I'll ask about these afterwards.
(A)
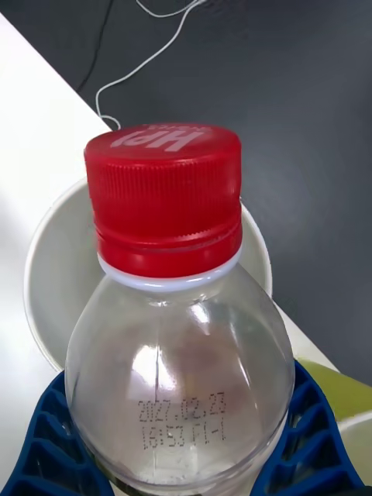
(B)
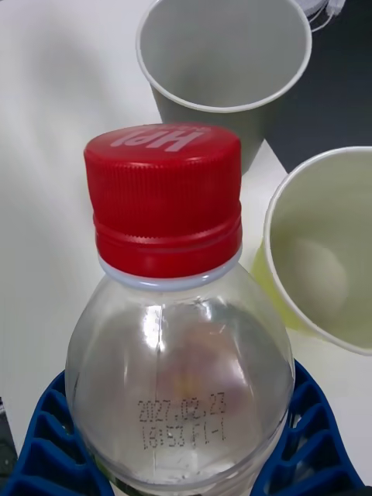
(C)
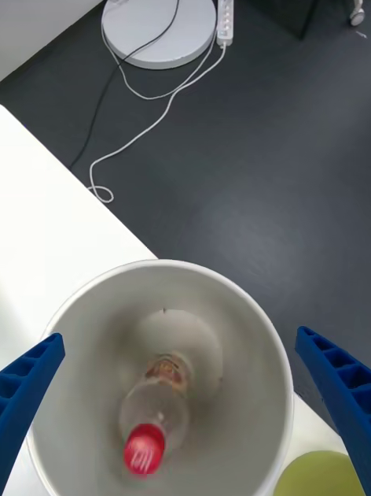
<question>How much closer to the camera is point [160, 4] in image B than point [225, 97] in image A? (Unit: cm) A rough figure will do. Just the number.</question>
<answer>91</answer>
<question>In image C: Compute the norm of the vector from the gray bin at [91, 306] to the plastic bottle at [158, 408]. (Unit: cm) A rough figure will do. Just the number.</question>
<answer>11</answer>
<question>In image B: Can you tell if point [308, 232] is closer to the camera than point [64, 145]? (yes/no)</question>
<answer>yes</answer>
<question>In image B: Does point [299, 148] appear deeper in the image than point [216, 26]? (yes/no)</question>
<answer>yes</answer>
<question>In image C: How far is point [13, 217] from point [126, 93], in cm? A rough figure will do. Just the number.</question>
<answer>119</answer>
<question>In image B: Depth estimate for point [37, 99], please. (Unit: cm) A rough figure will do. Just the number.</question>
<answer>65</answer>
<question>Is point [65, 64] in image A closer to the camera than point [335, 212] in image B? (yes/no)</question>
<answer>no</answer>
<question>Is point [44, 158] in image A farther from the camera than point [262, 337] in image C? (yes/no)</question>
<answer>yes</answer>
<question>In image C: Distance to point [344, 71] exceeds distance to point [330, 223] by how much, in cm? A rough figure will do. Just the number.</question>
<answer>22</answer>
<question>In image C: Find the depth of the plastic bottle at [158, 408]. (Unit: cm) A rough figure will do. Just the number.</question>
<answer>27</answer>
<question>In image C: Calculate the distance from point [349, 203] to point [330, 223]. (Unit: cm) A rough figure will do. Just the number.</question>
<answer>13</answer>
